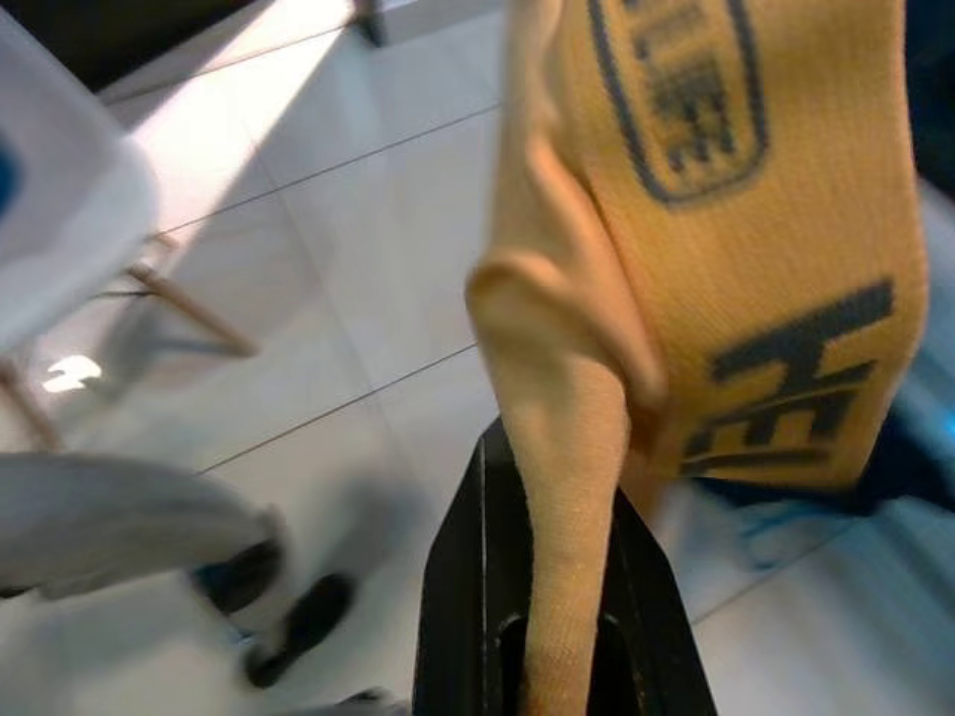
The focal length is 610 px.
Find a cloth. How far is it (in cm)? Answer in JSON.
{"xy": [576, 491], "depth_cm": 6.8}
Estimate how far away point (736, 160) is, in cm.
7.4
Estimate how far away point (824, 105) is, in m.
0.069
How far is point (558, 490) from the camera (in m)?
0.068
